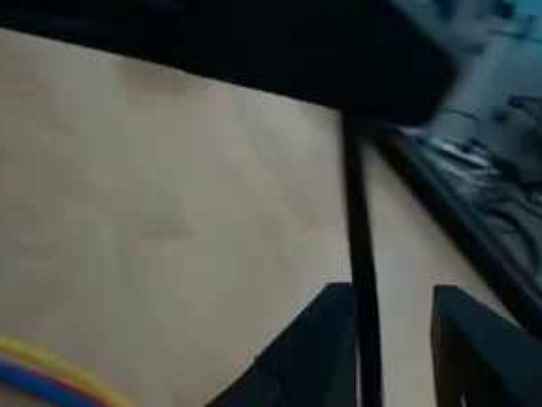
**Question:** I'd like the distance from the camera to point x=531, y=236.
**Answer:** 2044 mm

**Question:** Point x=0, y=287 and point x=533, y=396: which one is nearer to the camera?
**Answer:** point x=533, y=396

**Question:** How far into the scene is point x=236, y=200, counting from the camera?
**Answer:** 350 mm

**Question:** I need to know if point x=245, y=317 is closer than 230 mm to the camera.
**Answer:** nope

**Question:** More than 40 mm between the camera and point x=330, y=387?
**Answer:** yep

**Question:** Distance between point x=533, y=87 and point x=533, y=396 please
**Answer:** 3388 mm

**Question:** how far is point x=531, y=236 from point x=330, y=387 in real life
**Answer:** 2170 mm

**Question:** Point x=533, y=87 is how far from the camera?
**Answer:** 3107 mm

